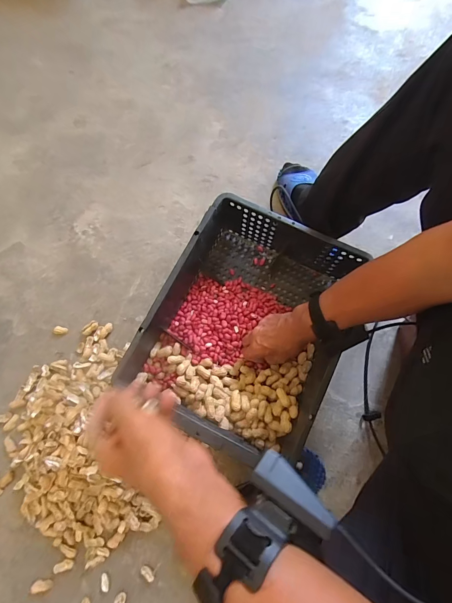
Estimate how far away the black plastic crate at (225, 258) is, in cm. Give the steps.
Edges: (302, 225), (195, 437)
Actual span: about 44.6 cm
Apparent span = sqrt((302 - 195)^2 + (437 - 225)^2) = 237 px
Focal length: about 320 px
Depth = focal length * actual span / apparent span = 320 * 44.6 / 237 = 60.2 cm
